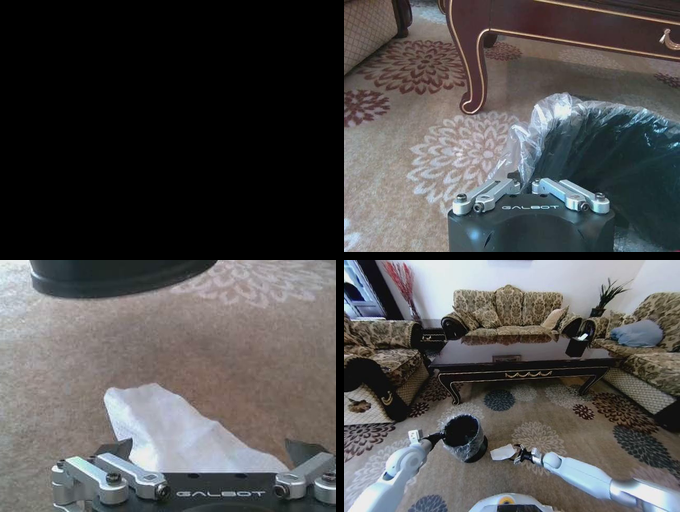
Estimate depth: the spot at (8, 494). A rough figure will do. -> 291 millimetres
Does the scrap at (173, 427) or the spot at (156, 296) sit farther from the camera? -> the spot at (156, 296)
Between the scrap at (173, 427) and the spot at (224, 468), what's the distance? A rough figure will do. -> 68 millimetres
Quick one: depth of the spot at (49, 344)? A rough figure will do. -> 460 millimetres
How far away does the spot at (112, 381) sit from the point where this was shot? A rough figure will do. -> 400 millimetres
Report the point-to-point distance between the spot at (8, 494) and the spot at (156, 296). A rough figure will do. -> 397 millimetres
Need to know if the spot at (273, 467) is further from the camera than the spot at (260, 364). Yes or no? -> no
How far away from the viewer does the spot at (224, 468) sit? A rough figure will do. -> 299 millimetres
